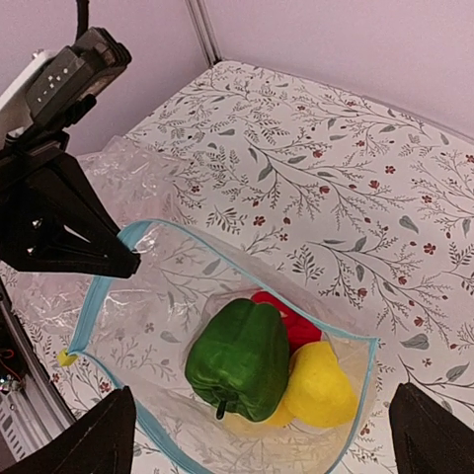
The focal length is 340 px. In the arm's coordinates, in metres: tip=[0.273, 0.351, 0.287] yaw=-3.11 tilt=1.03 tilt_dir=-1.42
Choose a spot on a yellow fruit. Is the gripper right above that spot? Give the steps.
Yellow fruit: pixel (319, 397)
Where the gripper would land: (305, 421)
Offset right in the image ≈ 0.013 m
Offset up in the image ≈ 0.018 m
Image right, in the arm's axes = (cos(yaw), sin(yaw)) = (cos(-3.11), sin(-3.11)) = (-1.000, -0.032)
Image up, in the arm's axes = (-sin(yaw), cos(yaw)) = (0.032, -1.000)
Move = offset right * image right + offset up * image up = 0.013 * (-1.000, -0.032) + 0.018 * (0.032, -1.000) = (-0.012, -0.018) m
Target = tip + move = (0.273, 0.351) + (-0.012, -0.018) = (0.261, 0.333) m
Distance to move = sqrt((-0.012)^2 + (-0.018)^2) = 0.022 m
Lined up (within 0.02 m)? 0.022 >= 0.02, so no
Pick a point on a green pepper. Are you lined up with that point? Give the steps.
Green pepper: pixel (238, 362)
Where the gripper would land: (305, 421)
Offset right in the image ≈ -0.039 m
Offset up in the image ≈ 0.040 m
Image right, in the arm's axes = (cos(yaw), sin(yaw)) = (cos(-3.11), sin(-3.11)) = (-1.000, -0.032)
Image up, in the arm's axes = (-sin(yaw), cos(yaw)) = (0.032, -1.000)
Move = offset right * image right + offset up * image up = -0.039 * (-1.000, -0.032) + 0.040 * (0.032, -1.000) = (0.040, -0.039) m
Target = tip + move = (0.273, 0.351) + (0.040, -0.039) = (0.313, 0.312) m
Distance to move = sqrt(0.040^2 + (-0.039)^2) = 0.056 m
Lined up (within 0.02 m)? 0.056 >= 0.02, so no
